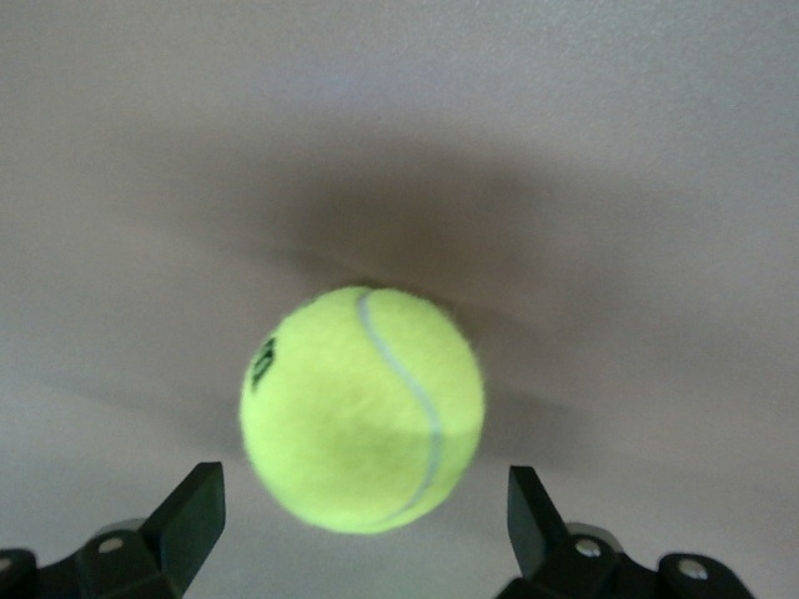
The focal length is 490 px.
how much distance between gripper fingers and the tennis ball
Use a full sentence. The straight-line distance between the gripper tips and the tennis ball is 5.7 cm.
